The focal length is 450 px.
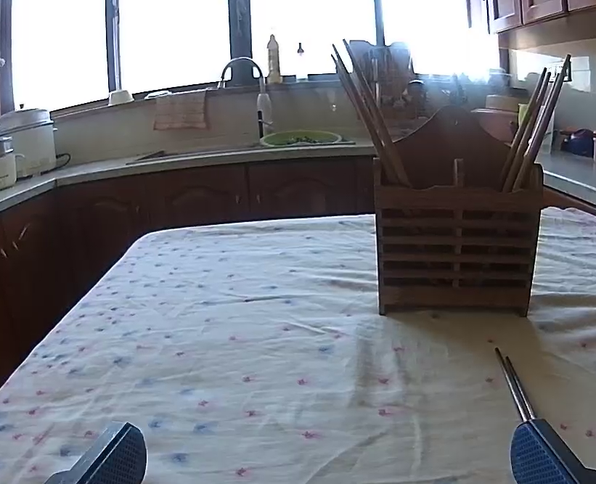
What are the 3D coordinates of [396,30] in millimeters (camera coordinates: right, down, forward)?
(463, -1055, 2007)

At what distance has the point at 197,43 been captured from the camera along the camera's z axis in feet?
6.640

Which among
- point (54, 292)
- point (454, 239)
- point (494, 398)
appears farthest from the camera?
point (54, 292)

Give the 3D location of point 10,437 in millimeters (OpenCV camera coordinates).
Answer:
(-201, 126, 240)

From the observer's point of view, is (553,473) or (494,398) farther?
(494,398)

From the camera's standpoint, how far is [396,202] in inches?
14.40

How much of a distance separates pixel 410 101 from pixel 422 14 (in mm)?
636

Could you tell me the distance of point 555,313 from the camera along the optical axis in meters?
0.364

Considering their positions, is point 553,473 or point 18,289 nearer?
point 553,473

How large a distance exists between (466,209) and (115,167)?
137.8 cm

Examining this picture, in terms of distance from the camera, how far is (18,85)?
201.3 centimetres

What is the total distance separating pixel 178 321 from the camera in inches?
15.74

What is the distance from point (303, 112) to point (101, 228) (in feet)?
3.176

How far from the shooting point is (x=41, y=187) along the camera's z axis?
134.7 cm

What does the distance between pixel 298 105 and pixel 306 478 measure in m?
1.840

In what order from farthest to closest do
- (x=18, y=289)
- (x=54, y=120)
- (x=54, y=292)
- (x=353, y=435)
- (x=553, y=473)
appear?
(x=54, y=120) > (x=54, y=292) > (x=18, y=289) > (x=353, y=435) > (x=553, y=473)

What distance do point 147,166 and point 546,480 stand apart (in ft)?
4.938

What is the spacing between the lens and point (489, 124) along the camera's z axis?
1.705m

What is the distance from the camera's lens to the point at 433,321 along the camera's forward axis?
36.9 cm

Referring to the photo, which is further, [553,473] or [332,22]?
[332,22]

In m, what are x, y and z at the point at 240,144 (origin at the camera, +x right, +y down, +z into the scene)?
(-0.253, -0.433, 1.933)

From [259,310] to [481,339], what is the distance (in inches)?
7.90

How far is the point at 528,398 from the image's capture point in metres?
0.255
